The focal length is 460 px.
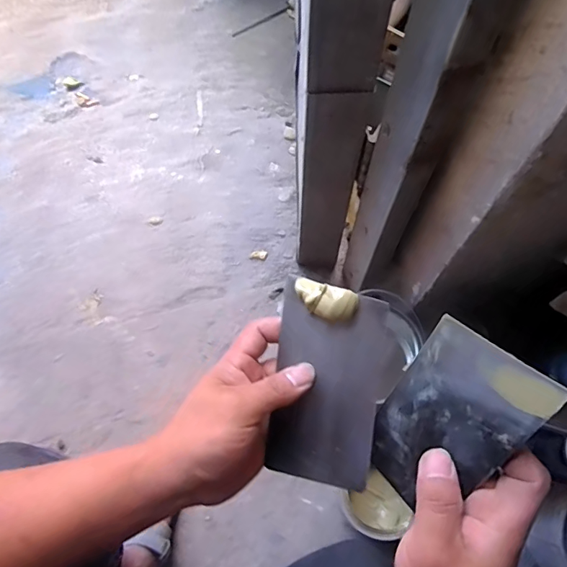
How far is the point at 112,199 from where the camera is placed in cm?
107.9

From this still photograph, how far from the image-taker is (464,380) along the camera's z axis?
26.2 centimetres

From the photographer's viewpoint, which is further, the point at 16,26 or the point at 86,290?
the point at 16,26

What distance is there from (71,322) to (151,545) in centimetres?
44.7

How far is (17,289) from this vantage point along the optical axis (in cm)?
95.0

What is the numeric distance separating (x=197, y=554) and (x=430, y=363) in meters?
0.651

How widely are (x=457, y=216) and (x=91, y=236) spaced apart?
31.12 inches

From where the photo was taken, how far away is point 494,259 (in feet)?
2.022

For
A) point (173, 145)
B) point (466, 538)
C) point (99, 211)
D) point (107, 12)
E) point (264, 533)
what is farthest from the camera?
point (107, 12)

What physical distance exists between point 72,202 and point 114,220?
0.128 meters

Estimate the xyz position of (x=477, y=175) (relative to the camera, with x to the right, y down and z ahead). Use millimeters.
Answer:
(201, -112, 472)

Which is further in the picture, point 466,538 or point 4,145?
point 4,145

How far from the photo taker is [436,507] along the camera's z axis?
0.253 metres

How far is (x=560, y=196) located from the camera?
0.471 meters

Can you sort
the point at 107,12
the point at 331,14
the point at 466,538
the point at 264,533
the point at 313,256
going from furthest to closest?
the point at 107,12 → the point at 313,256 → the point at 264,533 → the point at 331,14 → the point at 466,538

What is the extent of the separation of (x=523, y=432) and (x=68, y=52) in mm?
1640

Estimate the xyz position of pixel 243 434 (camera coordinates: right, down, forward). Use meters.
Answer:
(-0.024, 0.092, 0.276)

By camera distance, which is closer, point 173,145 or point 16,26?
point 173,145

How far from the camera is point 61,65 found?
1414mm

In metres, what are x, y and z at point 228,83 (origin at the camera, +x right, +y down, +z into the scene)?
(-0.161, -0.591, 1.366)

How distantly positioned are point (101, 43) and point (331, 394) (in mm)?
1513

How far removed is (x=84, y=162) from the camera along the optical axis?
3.824 feet

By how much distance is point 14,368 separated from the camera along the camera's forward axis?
0.862 meters
